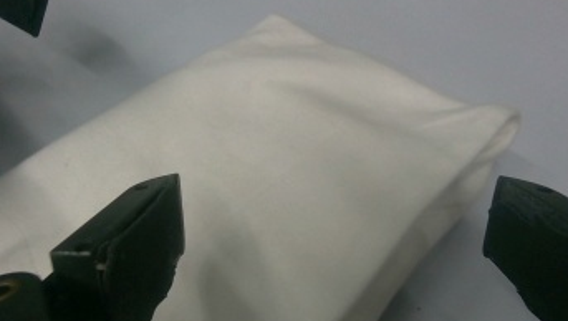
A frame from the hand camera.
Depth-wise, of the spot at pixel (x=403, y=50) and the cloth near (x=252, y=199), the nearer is the cloth near (x=252, y=199).
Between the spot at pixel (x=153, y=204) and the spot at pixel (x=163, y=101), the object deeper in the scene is the spot at pixel (x=163, y=101).
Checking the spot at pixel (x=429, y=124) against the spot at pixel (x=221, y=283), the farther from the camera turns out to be the spot at pixel (x=429, y=124).
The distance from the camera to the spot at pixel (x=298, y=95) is 0.14 meters.
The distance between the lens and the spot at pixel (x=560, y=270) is 0.07 meters.
